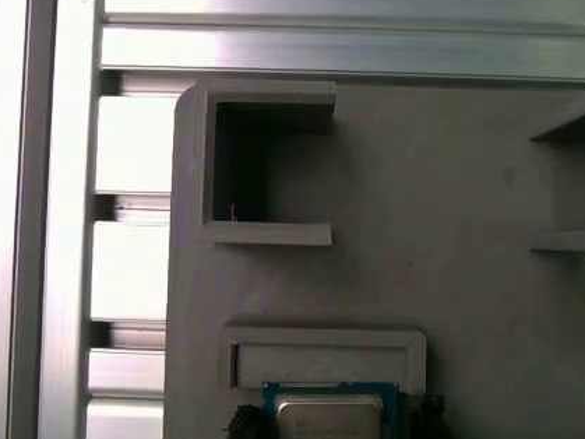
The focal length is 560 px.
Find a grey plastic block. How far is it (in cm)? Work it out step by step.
Pixel: (258, 355)
Edges: (221, 355), (425, 362)
Size in pixels = √((425 - 221)² + (362 - 355)²) = 204 px
True size ≈ 5.7 cm
Distance = focal length × true size / size in pixels = 560 × 5.7 / 204 = 15.6 cm
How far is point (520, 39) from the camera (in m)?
0.177
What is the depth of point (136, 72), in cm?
17.9
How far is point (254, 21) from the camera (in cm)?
17.9
